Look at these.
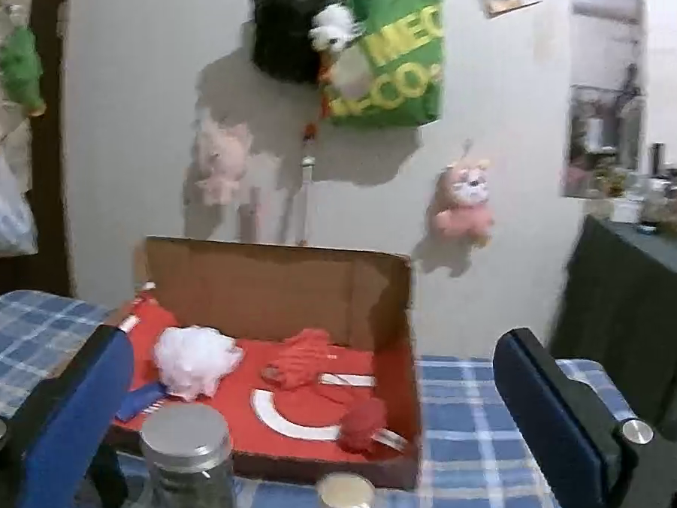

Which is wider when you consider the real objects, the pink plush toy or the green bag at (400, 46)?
The green bag.
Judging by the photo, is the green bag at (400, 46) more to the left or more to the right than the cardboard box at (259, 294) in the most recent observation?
Right.
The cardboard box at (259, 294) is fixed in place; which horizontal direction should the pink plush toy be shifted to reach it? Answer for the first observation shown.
Left.
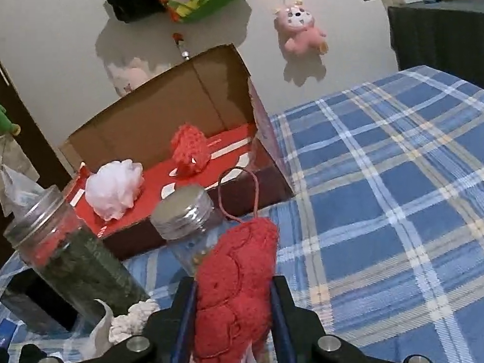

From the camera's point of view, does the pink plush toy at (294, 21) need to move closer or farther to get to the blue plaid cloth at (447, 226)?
Closer.
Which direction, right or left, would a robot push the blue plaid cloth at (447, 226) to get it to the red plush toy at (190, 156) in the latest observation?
Left.
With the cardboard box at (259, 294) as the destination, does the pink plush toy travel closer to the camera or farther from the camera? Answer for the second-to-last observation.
Closer.
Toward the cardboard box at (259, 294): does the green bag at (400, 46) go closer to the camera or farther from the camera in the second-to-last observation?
Closer.
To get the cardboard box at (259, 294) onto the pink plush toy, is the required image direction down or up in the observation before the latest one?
Up.
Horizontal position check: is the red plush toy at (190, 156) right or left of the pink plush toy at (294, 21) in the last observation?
Left.
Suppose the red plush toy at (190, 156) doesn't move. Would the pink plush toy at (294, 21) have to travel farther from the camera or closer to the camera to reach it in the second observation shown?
Closer.
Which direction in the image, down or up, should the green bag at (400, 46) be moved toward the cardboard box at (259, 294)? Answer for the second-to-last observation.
Down.
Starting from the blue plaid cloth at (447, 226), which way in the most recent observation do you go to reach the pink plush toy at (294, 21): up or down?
Up.
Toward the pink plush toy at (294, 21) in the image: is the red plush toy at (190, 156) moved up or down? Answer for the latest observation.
Up.
